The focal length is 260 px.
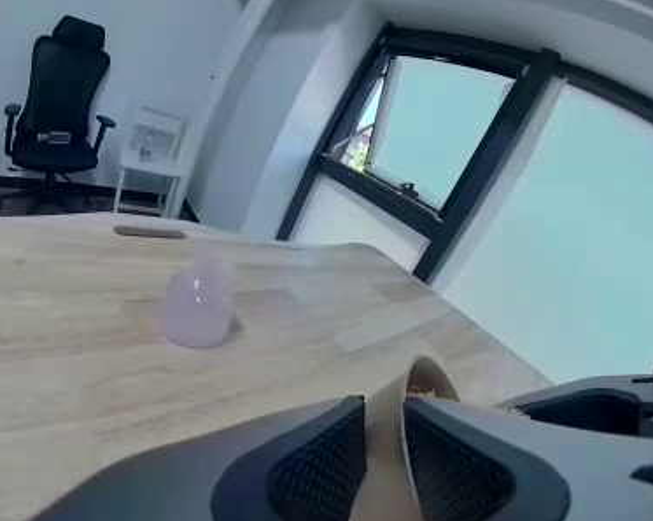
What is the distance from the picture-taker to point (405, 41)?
3.777ft

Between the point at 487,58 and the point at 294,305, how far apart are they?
1291mm

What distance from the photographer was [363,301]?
1.704 ft

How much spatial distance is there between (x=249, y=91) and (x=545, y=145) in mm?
1750

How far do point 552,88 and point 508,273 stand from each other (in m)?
0.810

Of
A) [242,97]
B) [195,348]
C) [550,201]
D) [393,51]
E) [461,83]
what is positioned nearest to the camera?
[195,348]

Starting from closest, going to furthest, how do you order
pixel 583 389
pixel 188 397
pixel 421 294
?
pixel 583 389 → pixel 188 397 → pixel 421 294

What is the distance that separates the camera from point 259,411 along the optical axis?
229mm

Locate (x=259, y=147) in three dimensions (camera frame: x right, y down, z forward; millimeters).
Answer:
(-388, -631, 1464)

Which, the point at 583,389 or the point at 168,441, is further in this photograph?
the point at 168,441

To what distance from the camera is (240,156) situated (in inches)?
63.47

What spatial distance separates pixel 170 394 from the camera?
0.210 meters

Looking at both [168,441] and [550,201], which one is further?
[550,201]

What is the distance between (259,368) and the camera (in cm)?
27.7

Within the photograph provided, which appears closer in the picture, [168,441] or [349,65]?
[168,441]

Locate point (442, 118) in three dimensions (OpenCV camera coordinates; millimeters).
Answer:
(562, -749, 1183)

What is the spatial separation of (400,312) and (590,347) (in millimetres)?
831

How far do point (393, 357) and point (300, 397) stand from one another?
18.1cm

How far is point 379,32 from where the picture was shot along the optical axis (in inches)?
48.66

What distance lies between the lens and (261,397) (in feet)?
0.800

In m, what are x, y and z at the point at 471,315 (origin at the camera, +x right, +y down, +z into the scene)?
(0.598, 0.232, 0.974)

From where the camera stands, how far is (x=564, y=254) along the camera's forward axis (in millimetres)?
727

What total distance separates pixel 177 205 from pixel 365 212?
1349mm
